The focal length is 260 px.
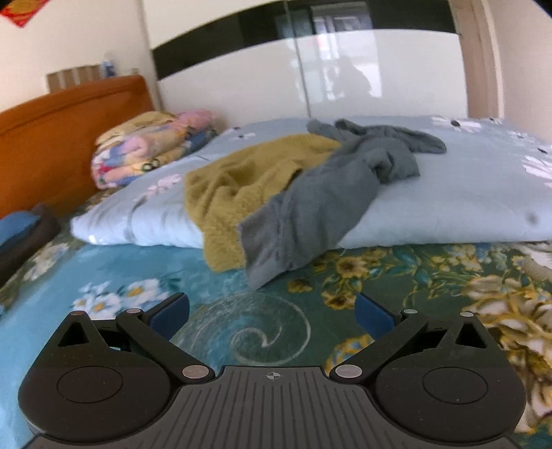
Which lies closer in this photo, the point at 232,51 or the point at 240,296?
the point at 240,296

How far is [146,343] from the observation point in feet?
0.21

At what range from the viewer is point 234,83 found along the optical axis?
1.45 metres

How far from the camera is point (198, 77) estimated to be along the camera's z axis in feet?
4.84

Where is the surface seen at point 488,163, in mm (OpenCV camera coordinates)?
(428, -148, 365)

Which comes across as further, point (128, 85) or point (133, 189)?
point (128, 85)

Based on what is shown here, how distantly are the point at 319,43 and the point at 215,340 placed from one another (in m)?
1.58

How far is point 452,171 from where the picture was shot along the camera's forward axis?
1.185 feet

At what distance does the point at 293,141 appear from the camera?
0.55 metres

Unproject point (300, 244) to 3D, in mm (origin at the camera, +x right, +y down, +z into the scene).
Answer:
(31, 8, 302)

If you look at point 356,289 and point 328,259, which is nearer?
point 356,289

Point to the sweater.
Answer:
(238, 183)

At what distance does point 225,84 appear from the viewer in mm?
1464

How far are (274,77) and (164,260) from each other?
1414mm

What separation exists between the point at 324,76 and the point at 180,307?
61.87 inches

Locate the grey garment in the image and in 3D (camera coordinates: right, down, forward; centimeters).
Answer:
(327, 203), at (6.5, -4.2, 30.6)

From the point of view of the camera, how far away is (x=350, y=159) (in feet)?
1.17

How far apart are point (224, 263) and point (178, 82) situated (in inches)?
69.33

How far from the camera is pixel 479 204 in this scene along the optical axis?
0.866ft
